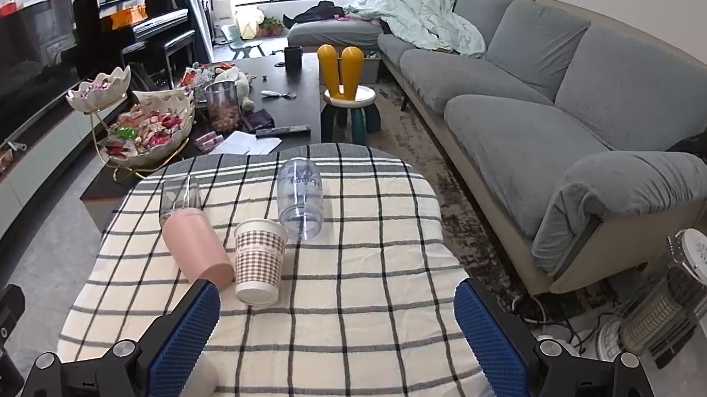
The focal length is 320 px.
Q1. The checked cloth at <342, 381> from the patterned paper cup at <259, 240>, distance? Tell me briefly.
A1. Approximately 19.2 centimeters.

Q2. Ignore everything else; how wide is the patterned paper cup at <259, 240>? Tell me briefly.
A2. 5.7 centimeters or so.

Q3. Nearer to camera: the patterned paper cup at <259, 240>, or the checked cloth at <342, 381>? Tell me briefly.
A3. the checked cloth

Q4. At what distance from the camera does the pink cup at <190, 237> appear? Tell me briefly.
A4. About 37.7 centimeters.

